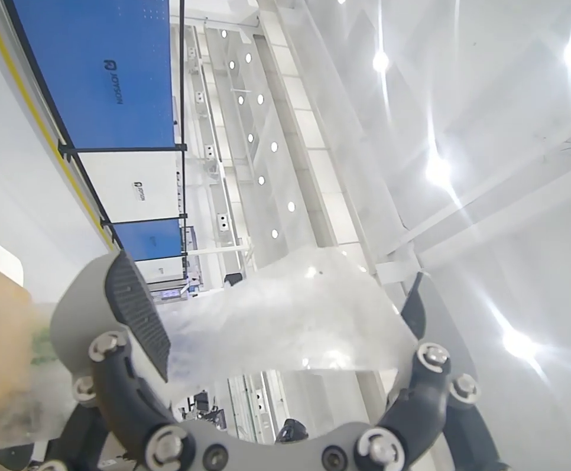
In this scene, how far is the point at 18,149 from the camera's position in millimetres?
1798

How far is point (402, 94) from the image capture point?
532.3cm

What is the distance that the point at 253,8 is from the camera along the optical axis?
725.3cm

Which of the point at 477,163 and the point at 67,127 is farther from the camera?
the point at 477,163

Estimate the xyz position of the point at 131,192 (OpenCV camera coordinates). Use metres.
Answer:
(-1.825, -0.518, 3.296)

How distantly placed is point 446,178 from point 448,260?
134.5 cm

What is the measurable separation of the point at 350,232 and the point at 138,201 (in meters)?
4.14

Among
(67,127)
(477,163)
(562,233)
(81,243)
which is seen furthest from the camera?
(477,163)

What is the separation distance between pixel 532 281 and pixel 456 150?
2.25 metres

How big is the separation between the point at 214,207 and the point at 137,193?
3.85m

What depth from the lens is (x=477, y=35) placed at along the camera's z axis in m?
4.23

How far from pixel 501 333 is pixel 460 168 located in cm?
258.6

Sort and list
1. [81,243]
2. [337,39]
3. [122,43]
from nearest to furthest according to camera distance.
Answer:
[122,43], [81,243], [337,39]

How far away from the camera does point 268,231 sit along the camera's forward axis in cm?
757.6

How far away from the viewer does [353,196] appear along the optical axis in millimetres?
6201

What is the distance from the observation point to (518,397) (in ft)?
12.45

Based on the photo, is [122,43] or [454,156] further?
[454,156]

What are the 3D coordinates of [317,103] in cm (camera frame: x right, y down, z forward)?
(73.5, -310.3, 688.7)

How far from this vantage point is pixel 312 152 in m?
6.48

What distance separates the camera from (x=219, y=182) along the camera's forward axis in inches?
291.58

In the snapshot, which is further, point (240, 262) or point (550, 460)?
point (240, 262)

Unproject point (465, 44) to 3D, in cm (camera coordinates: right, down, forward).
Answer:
(271.9, -291.2, 438.3)

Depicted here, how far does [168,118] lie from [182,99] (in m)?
0.23
